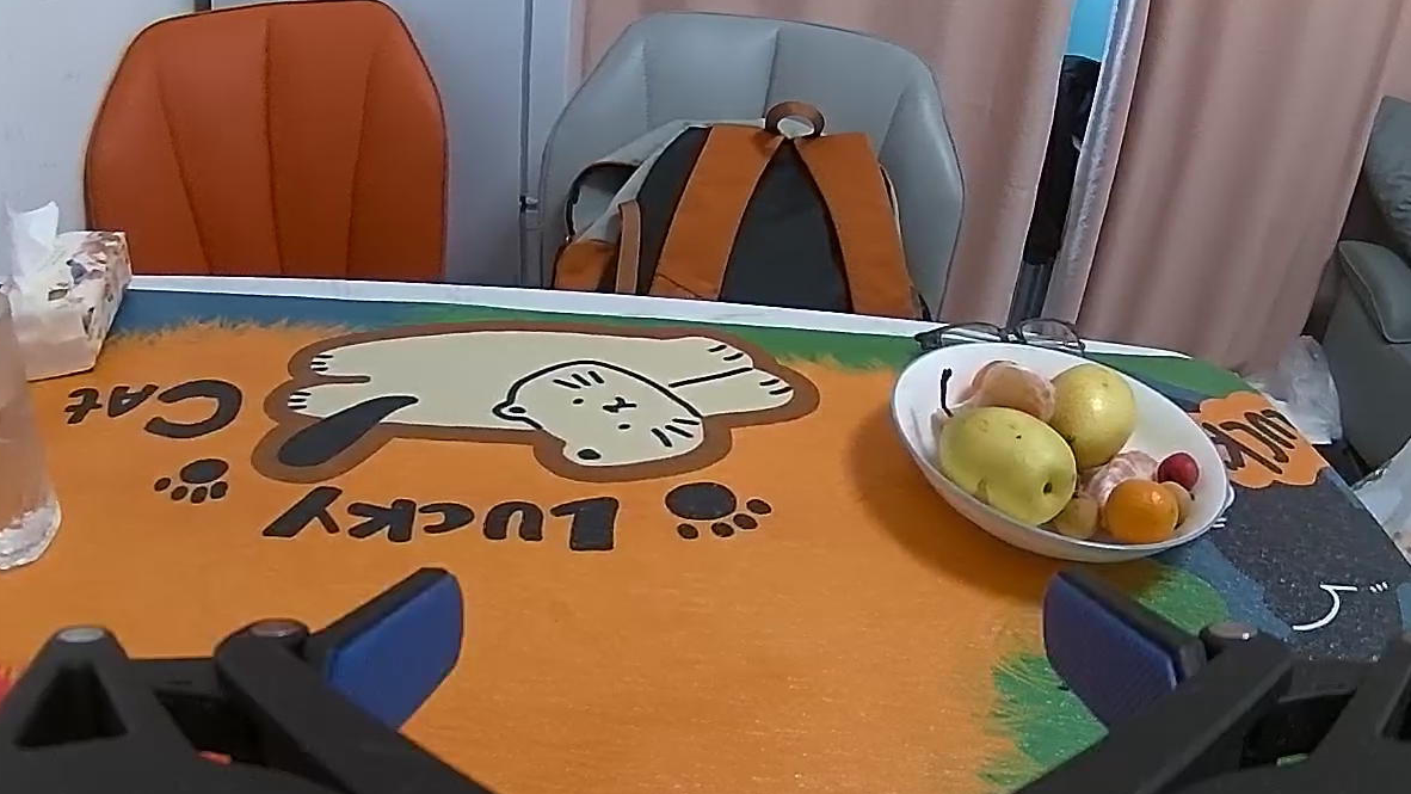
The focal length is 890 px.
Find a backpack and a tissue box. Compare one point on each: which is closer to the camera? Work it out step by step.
Backpack: pixel (715, 211), depth ≈ 88.5 cm
Tissue box: pixel (65, 303), depth ≈ 45.7 cm
Depths: 45.7 < 88.5
Closer: tissue box
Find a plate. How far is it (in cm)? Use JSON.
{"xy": [920, 394], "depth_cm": 52.3}
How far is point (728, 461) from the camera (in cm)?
49.7
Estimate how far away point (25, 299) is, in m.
0.441
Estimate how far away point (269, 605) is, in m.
0.351
